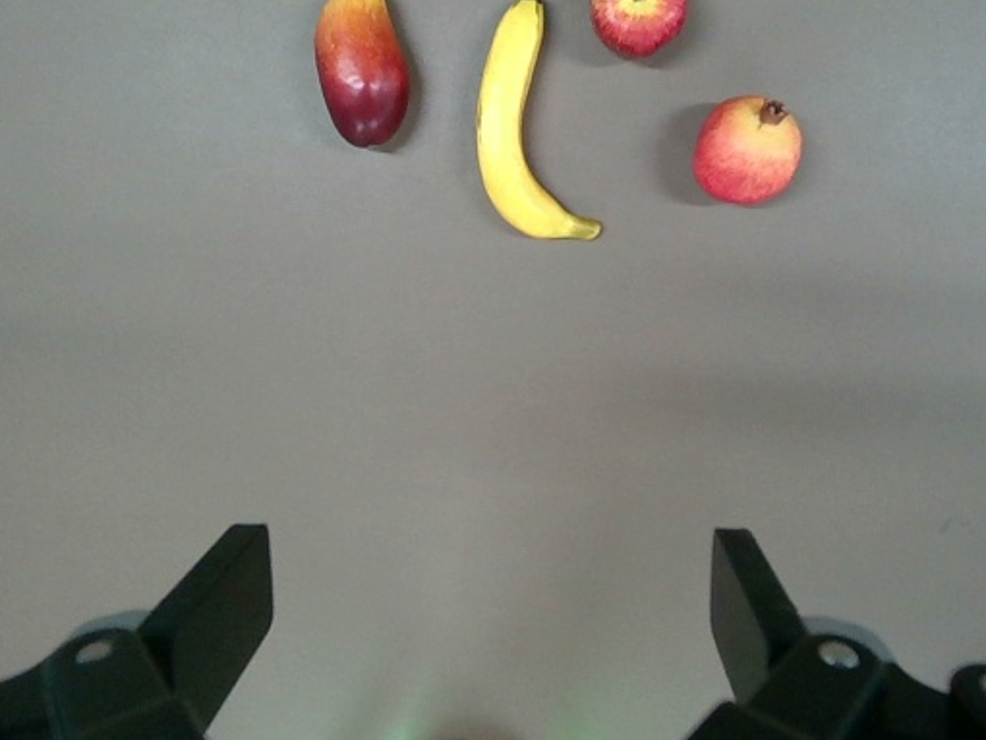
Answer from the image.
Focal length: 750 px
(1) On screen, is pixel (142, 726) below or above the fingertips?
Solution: Below
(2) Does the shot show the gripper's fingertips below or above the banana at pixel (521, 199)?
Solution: Below
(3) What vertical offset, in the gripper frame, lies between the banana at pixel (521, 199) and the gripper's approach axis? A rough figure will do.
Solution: Up 9 centimeters
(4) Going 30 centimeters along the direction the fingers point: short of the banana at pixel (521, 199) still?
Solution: Yes
